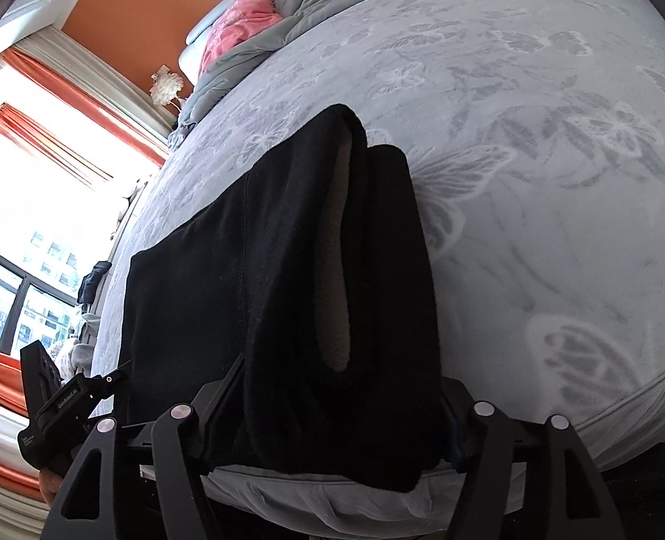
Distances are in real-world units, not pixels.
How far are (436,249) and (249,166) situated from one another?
276 millimetres

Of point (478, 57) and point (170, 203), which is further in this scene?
point (170, 203)

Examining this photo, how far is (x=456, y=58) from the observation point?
0.659 ft

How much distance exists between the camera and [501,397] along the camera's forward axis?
0.086m

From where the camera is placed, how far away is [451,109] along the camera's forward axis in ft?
0.566

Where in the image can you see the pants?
[265,267]

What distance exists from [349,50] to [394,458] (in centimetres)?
52.8

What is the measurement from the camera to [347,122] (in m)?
0.153

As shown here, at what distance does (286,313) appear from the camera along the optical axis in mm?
102

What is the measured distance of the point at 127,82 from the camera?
148.2 centimetres

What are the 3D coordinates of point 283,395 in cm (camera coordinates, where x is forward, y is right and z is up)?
(9.3, -1.8, -4.5)

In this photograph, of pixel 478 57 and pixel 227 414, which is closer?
pixel 227 414

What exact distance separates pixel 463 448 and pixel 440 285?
7.8cm

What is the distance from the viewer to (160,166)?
1695mm

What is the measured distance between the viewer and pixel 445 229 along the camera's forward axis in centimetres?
13.6

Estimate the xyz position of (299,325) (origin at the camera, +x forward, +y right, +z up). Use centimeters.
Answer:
(10.6, -1.2, -2.1)

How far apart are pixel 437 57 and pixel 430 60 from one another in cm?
1.1

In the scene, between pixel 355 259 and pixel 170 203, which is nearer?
pixel 355 259
